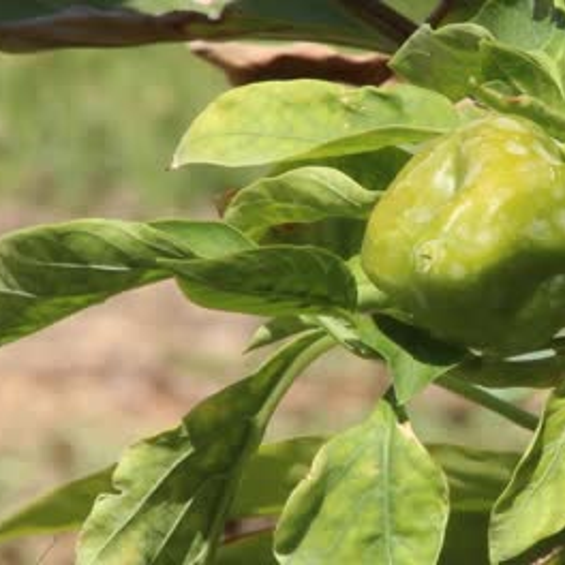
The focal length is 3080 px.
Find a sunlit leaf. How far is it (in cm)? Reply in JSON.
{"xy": [311, 123], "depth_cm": 88.3}
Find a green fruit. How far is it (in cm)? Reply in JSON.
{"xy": [491, 236], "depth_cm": 83.3}
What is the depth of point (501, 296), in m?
0.840
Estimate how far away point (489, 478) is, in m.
1.044
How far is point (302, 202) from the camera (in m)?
0.863
